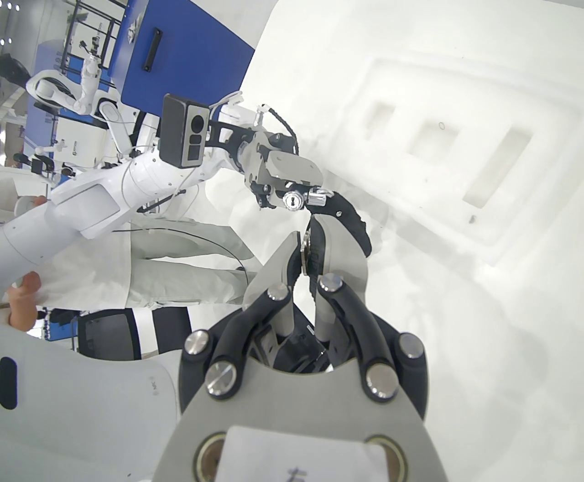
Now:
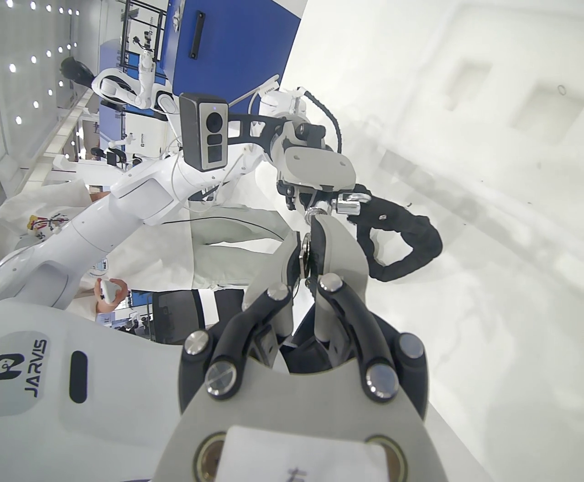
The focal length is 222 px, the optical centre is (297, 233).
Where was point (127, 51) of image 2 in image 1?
[68, 54]
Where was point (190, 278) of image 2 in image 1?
[124, 295]
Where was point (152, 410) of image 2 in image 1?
[89, 423]
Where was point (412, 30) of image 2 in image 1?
[342, 75]
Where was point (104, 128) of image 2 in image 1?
[31, 132]
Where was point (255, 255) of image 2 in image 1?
[200, 271]
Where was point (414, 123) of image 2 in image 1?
[343, 148]
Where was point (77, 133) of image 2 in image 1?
[0, 136]
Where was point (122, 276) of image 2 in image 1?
[48, 292]
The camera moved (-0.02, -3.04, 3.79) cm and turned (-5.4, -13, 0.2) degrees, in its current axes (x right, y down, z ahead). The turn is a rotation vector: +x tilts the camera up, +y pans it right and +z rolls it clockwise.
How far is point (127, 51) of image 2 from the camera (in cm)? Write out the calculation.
Same point in image 1: (68, 54)
Lens distortion: too large to triangulate
Depth by eye ≈ 305.8 cm
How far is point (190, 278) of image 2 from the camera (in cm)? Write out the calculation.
Same point in image 1: (124, 295)
Lens distortion: too large to triangulate
Depth by eye ≈ 82.7 cm
